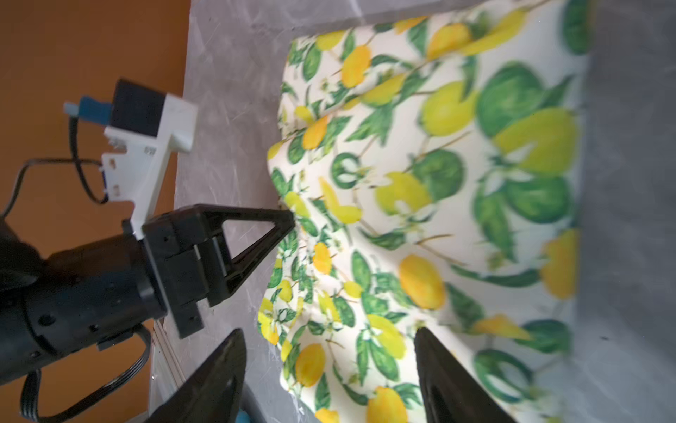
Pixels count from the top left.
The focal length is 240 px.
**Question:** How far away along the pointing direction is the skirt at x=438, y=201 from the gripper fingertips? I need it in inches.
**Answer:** about 1.2 in

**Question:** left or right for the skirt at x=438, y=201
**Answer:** right

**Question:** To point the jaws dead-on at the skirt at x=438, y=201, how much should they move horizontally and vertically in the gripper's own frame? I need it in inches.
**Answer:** right: 1.9 in, up: 1.7 in

